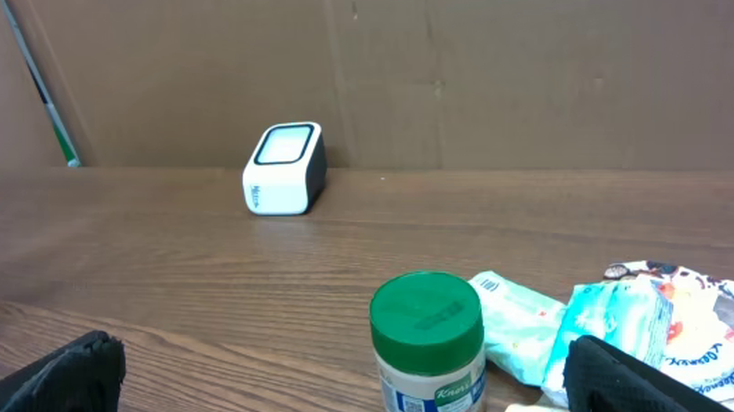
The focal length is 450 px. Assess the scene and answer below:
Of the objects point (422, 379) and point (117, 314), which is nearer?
point (422, 379)

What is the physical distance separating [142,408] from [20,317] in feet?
0.781

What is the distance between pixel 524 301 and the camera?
13.40 inches

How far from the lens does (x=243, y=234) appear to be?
0.552 meters

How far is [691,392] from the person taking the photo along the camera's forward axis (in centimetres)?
6.9

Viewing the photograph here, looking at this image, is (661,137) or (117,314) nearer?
(117,314)

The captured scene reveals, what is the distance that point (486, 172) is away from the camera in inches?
23.81

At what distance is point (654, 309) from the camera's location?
25.0cm

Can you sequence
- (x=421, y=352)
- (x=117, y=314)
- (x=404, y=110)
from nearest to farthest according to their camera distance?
(x=421, y=352), (x=117, y=314), (x=404, y=110)

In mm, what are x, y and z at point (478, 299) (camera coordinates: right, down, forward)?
(64, 54, 262)

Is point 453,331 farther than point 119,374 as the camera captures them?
Yes

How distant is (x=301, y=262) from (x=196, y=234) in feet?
0.583

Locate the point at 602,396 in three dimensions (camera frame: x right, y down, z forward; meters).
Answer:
(0.043, 0.035, 0.084)

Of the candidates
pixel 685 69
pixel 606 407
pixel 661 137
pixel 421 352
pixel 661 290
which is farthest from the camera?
pixel 661 137

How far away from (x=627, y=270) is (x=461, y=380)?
215 millimetres

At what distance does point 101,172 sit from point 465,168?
711 mm

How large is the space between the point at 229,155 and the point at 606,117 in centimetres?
59.2

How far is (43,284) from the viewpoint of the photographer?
0.512m

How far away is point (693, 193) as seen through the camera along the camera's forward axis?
483 mm

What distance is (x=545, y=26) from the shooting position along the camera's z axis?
514mm

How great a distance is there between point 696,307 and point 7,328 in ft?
1.963

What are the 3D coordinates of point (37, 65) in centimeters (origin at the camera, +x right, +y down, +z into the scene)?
(-68.9, -29.5, 89.9)

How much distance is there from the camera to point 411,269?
436 millimetres
